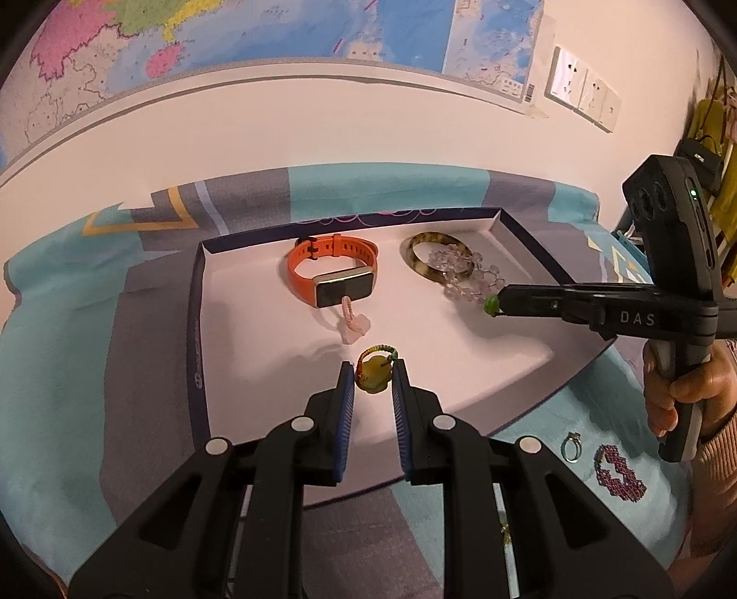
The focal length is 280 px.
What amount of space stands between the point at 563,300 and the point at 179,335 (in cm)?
24.8

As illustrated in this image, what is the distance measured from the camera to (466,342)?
0.622 ft

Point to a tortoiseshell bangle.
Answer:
(415, 261)

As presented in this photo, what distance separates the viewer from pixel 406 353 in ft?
0.584

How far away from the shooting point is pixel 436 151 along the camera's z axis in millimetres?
298

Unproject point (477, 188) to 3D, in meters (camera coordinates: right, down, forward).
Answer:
(0.139, -0.141, 0.332)

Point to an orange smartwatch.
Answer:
(334, 272)

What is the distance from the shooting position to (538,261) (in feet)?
0.809

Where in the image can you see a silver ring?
(571,447)

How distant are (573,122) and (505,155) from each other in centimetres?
17.3

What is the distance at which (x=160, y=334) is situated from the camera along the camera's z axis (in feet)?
0.518

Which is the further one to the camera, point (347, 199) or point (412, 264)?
point (347, 199)

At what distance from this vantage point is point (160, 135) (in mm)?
176

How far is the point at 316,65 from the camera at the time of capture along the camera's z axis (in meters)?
0.190

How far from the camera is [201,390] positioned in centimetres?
12.1

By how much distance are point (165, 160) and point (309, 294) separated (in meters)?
0.204

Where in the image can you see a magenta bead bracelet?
[620,472]

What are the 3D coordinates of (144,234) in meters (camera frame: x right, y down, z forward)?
(-0.232, -0.064, 0.217)

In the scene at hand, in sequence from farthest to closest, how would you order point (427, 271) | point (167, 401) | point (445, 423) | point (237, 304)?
point (427, 271) > point (237, 304) > point (167, 401) > point (445, 423)

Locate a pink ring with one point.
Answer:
(353, 323)

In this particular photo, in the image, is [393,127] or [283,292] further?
[393,127]

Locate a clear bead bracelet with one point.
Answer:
(465, 274)

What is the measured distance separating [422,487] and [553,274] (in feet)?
0.726
